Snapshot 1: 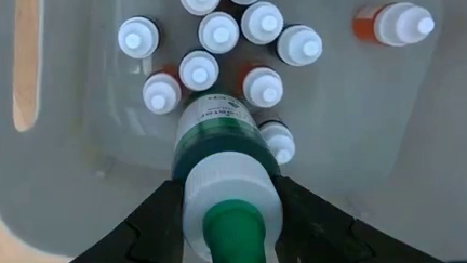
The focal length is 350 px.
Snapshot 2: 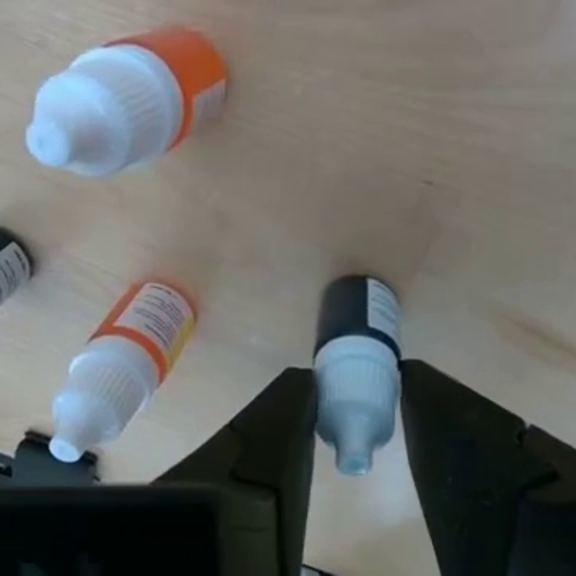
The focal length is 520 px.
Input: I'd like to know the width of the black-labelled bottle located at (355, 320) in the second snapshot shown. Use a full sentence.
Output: For the black-labelled bottle located at (355, 320) in the second snapshot shown, the width is 0.015 m.
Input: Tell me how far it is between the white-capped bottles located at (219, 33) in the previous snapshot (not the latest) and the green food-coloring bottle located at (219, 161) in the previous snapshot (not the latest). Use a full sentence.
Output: The Euclidean distance from the white-capped bottles located at (219, 33) in the previous snapshot (not the latest) to the green food-coloring bottle located at (219, 161) in the previous snapshot (not the latest) measures 0.069 m.
